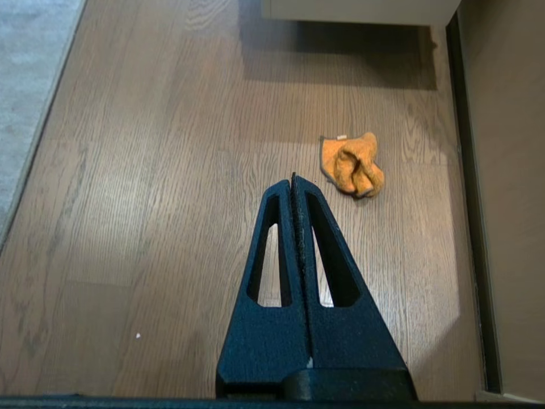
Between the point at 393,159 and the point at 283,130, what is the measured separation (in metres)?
0.24

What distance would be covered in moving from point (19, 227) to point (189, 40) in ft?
1.84

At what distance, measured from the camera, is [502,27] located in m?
0.64

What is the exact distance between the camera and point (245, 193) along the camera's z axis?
2.392 feet

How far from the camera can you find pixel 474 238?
2.232ft

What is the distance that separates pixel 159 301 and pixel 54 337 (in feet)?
0.65

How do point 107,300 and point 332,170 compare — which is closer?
point 107,300

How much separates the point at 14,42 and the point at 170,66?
1.303ft

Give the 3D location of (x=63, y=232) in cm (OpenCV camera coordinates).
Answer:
(-41.4, 5.5, 70.2)

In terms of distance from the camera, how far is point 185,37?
34.31 inches

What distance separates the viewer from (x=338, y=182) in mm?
726

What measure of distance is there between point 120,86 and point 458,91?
751mm

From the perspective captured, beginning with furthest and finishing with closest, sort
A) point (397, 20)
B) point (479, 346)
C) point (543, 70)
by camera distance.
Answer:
point (397, 20) > point (479, 346) > point (543, 70)

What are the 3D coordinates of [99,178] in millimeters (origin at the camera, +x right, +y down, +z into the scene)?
(-359, -54, 741)

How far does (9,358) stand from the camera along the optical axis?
24.55 inches

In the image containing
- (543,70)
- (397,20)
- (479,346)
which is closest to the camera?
(543,70)

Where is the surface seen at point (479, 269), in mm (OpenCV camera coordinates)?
(366, 115, 650)

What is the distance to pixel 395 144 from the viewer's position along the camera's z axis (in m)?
0.77

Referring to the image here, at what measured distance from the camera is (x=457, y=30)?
0.81 metres

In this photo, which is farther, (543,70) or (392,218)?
(392,218)

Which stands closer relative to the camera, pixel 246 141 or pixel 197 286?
pixel 197 286

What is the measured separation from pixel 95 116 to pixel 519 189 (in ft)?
2.71

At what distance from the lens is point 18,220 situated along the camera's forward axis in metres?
0.71
